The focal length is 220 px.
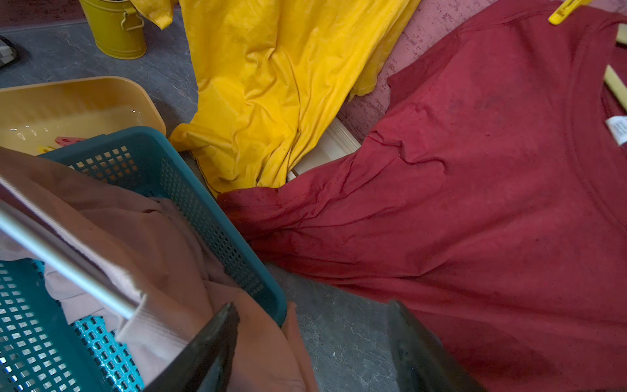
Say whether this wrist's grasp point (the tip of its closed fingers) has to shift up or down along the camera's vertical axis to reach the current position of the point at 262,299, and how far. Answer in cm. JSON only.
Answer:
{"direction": "down", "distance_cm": 10.2}

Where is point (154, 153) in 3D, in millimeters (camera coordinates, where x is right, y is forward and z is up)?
(-250, 355, 58)

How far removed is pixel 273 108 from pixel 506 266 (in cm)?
47.6

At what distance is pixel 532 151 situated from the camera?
0.860 feet

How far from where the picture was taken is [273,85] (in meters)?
0.476

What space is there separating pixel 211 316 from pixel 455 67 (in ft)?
1.521

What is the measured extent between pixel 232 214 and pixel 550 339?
0.443 meters

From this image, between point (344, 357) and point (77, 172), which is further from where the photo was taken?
point (344, 357)

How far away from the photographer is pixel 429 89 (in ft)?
1.182

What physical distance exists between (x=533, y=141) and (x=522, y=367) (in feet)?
0.861

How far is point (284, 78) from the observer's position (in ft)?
1.482

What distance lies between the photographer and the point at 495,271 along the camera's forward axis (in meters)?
0.283

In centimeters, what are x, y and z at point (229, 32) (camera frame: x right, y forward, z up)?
(-14.9, 40.7, 27.5)

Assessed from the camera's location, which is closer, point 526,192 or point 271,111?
point 526,192

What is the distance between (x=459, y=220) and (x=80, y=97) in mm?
655

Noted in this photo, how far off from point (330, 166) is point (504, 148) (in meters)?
0.268

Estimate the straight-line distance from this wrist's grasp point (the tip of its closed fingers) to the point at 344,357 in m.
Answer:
0.407

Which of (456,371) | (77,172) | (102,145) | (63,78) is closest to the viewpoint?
(456,371)

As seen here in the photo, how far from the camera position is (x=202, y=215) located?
349 mm

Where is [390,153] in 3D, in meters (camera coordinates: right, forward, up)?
(0.149, 0.407, 0.067)

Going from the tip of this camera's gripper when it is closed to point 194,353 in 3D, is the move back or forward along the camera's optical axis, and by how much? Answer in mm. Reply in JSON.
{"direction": "back", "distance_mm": 29}

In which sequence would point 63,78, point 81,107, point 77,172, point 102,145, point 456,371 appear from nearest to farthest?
point 456,371, point 77,172, point 102,145, point 81,107, point 63,78

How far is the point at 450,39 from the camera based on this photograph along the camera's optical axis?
1.160ft

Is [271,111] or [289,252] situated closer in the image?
[289,252]

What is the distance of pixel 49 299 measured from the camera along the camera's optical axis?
296mm

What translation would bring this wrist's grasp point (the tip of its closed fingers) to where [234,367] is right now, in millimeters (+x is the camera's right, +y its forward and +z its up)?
(-60, 78, -78)

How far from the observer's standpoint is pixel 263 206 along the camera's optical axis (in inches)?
15.91
